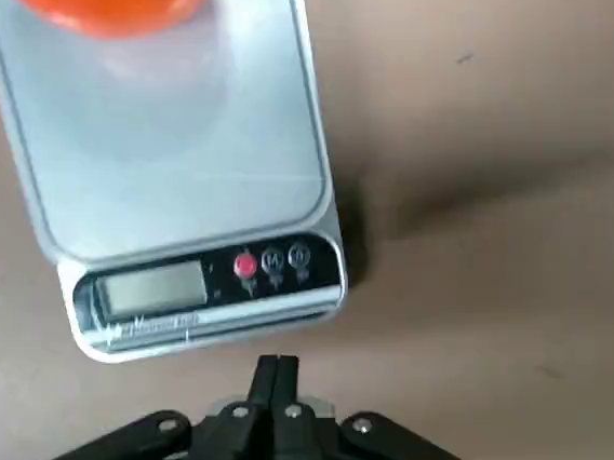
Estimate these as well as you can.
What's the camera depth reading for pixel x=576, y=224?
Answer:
Around 262 millimetres.
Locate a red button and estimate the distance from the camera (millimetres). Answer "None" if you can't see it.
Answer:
x=244, y=265, 224 millimetres
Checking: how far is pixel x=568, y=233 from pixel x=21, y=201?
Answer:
Around 323 millimetres.
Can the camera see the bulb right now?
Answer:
No.
